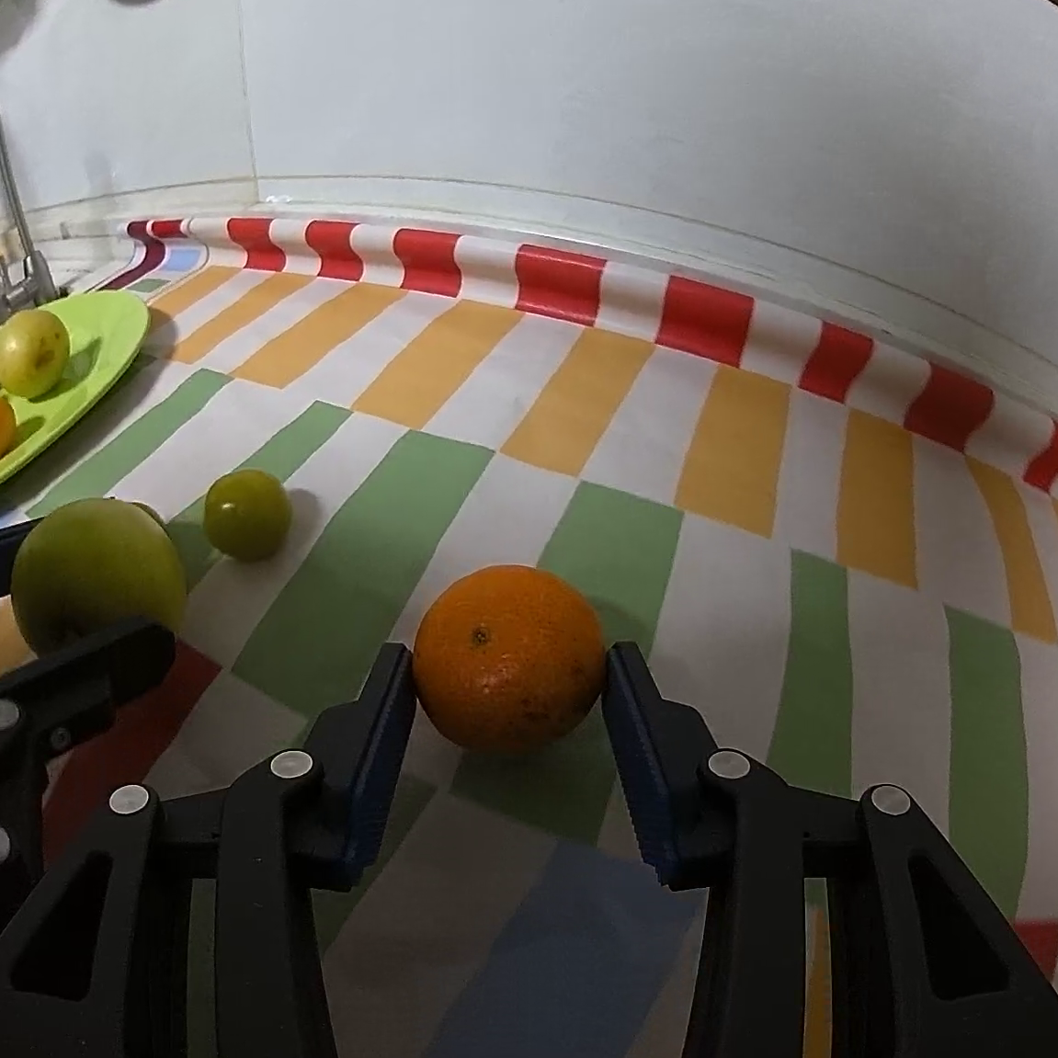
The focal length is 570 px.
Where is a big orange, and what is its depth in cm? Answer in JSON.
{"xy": [507, 650], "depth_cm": 10.5}
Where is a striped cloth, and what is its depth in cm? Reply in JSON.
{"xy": [865, 600], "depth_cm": 16.4}
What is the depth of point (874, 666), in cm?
14.6
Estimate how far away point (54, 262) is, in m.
0.42
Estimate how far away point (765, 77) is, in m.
0.18
